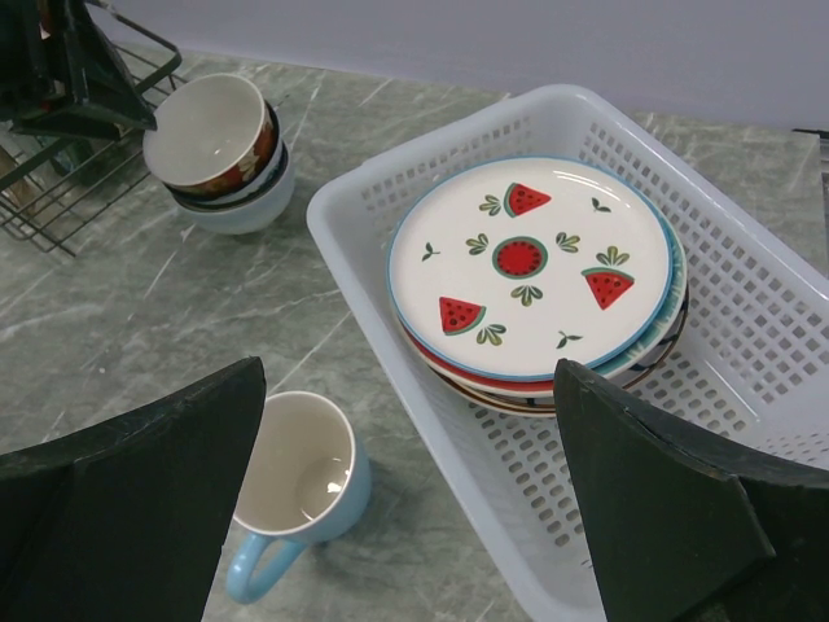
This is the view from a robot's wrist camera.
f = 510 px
Am I, at my fingertips, closer than 10cm to the top plate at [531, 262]?
no
